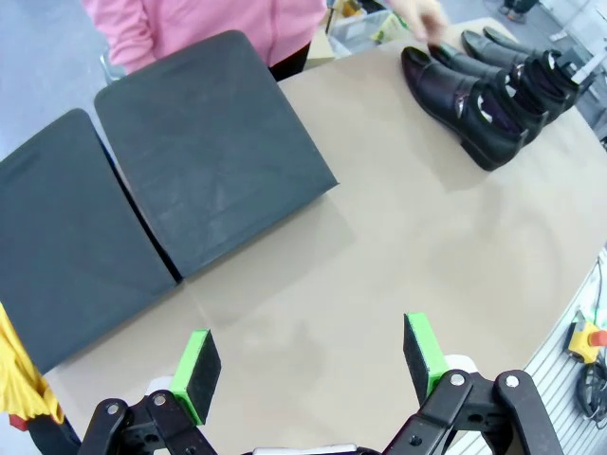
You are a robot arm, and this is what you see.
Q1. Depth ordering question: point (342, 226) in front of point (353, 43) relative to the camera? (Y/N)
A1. Y

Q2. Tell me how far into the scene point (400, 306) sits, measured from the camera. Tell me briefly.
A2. 44.3cm or so.

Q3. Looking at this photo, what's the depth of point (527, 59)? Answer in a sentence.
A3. It's about 52.9cm away.

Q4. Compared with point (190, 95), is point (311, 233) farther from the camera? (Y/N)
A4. Y

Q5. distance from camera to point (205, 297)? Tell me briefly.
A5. Around 41.3cm.

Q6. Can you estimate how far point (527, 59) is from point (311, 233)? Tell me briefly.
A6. Estimated: 56.9cm.

